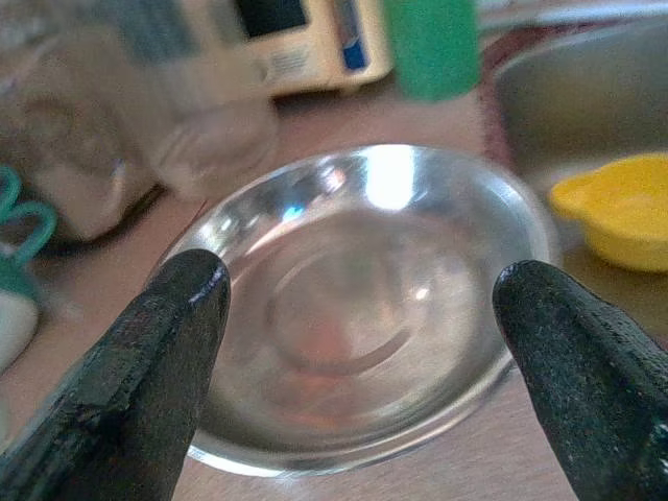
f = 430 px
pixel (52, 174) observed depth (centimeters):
24
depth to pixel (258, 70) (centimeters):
32
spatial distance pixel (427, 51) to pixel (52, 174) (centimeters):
24
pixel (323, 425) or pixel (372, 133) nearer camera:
pixel (323, 425)
